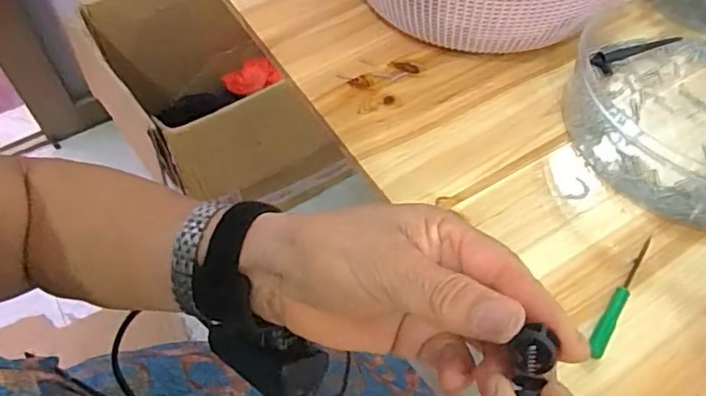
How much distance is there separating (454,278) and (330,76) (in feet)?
0.909

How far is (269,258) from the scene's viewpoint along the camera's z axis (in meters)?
0.261

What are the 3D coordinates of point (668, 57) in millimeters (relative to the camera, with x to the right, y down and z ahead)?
(257, -115, 470)

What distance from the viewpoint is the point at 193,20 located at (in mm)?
1266

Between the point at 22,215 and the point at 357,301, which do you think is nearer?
the point at 357,301

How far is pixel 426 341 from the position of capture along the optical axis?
0.265 meters

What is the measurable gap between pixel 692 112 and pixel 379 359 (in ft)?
1.910

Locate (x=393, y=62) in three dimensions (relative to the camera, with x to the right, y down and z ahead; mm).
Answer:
(33, -112, 477)

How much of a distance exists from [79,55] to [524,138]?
901 mm

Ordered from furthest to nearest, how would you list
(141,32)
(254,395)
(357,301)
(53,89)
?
(53,89) > (141,32) > (254,395) > (357,301)

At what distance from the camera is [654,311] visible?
13.61 inches

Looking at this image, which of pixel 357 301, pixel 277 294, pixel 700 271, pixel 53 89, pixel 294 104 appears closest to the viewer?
pixel 357 301

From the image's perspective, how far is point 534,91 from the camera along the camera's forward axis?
45.5 centimetres

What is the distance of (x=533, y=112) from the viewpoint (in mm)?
442

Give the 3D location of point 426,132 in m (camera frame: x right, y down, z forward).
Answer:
(0.055, -0.049, 0.432)

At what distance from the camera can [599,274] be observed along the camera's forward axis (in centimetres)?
36.1

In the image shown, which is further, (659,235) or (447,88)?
(447,88)

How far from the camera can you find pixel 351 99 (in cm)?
45.3

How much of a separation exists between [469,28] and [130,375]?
397mm

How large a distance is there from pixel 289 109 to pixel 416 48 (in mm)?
507

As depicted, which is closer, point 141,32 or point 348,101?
point 348,101

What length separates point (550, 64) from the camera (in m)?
0.471

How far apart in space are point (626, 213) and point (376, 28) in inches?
10.07
